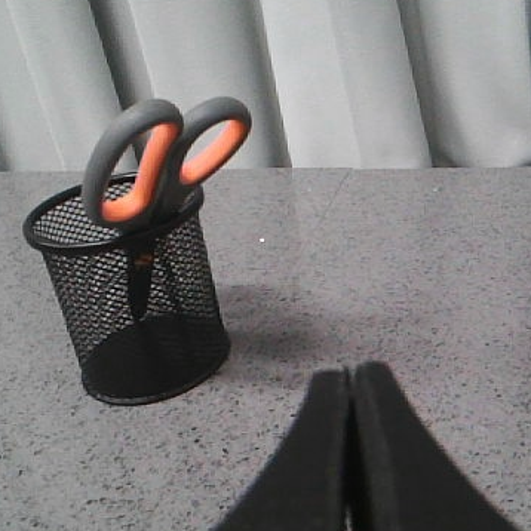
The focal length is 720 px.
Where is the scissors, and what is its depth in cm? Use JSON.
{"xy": [168, 178], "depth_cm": 32.4}
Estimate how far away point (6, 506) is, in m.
0.33
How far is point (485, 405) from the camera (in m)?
0.35
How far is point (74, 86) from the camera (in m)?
0.68
